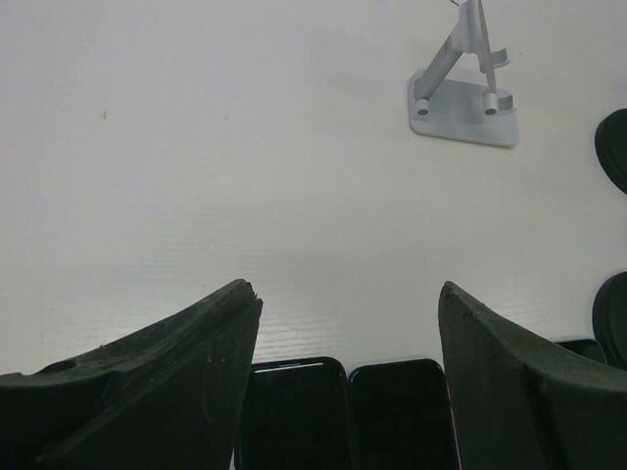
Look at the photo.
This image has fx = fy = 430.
> how far r the fingers from the phone at column 404, row 426
A rough figure will do.
184 millimetres
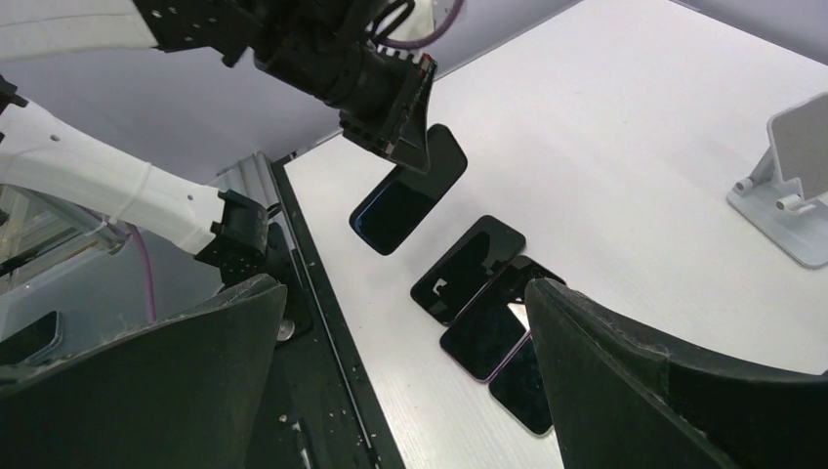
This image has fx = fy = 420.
> how far r the fingers from the black phone at column 481, row 339
A rough figure will do.
330 millimetres
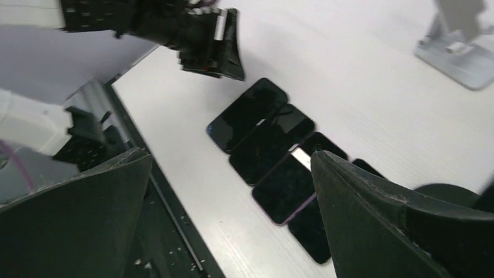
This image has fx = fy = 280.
> how far r the fingers from the black phone at column 306, row 226
A rough figure will do.
282 millimetres
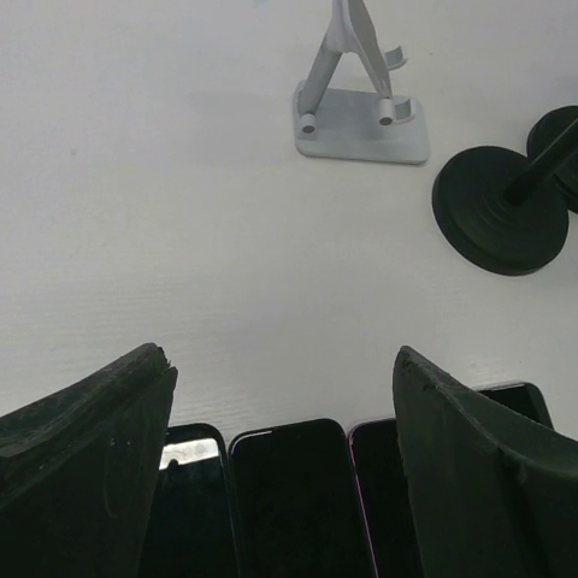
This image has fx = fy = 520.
> how far r the fingers from the phone stand at column 354, row 125
A rough figure will do.
310 millimetres
